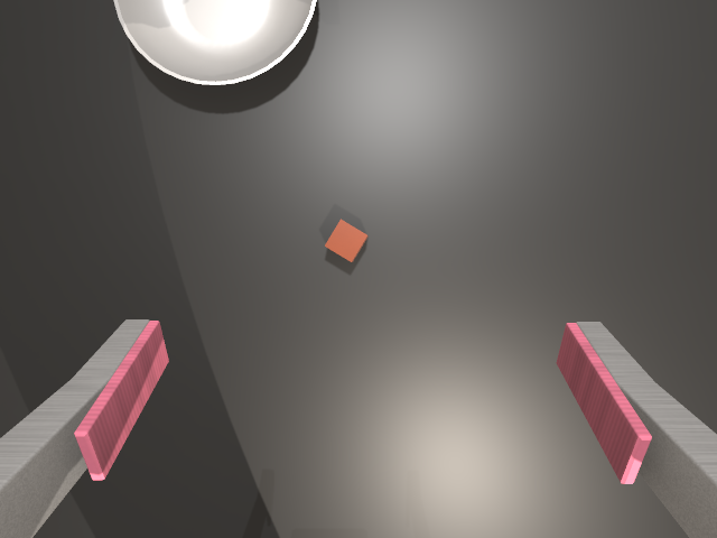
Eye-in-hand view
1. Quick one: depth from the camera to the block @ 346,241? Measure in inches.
15.5 inches
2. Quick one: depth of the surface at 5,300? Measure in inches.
16.8 inches
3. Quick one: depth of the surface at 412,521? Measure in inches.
16.5 inches
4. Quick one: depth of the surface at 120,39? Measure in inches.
16.6 inches
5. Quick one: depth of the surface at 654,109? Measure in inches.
16.2 inches
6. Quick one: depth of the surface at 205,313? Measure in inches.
16.6 inches
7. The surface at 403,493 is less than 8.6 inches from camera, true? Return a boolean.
false
